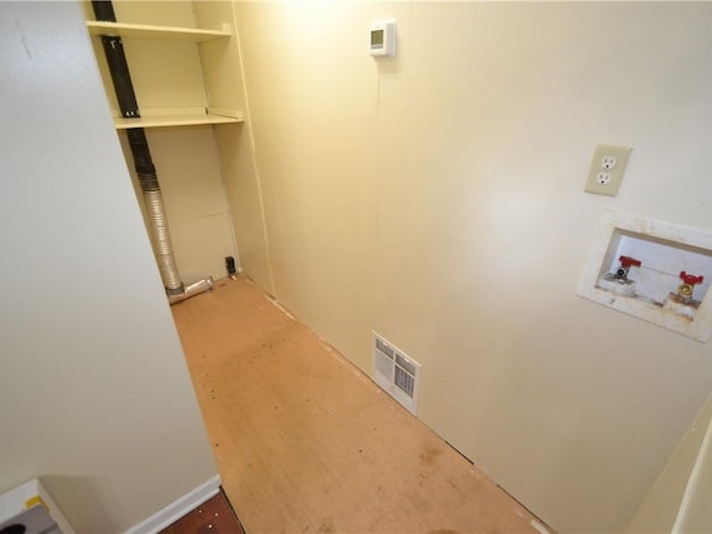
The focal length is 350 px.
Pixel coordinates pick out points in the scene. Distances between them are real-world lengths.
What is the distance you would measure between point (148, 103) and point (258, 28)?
101 centimetres

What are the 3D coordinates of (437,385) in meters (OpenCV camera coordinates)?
(0.38, 0.55, 1.60)

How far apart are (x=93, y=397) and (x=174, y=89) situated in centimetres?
219

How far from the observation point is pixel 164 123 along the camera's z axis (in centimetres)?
209

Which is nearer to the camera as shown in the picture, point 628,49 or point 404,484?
point 628,49

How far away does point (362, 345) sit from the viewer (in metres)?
2.01

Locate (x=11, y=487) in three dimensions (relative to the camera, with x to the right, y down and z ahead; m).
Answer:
(-0.94, 0.60, 0.99)

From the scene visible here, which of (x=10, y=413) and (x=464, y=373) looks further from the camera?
(x=464, y=373)

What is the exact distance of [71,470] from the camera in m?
1.09

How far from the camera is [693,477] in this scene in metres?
0.60

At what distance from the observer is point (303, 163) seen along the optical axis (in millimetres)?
1925

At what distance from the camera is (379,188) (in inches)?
60.1

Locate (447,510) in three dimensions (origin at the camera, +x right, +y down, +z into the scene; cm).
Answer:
(37, 98, 139)

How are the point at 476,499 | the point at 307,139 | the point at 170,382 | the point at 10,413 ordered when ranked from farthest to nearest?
the point at 307,139
the point at 476,499
the point at 170,382
the point at 10,413

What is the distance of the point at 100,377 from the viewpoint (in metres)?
1.04

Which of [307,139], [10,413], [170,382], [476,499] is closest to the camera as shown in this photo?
[10,413]

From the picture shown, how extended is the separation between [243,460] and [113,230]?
1.20 m

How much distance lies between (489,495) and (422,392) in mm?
488

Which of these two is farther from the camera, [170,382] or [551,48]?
[170,382]

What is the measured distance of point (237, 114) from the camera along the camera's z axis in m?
2.33

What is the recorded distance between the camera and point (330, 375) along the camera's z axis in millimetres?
2084

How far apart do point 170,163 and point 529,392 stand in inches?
106

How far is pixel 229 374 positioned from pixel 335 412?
0.70m
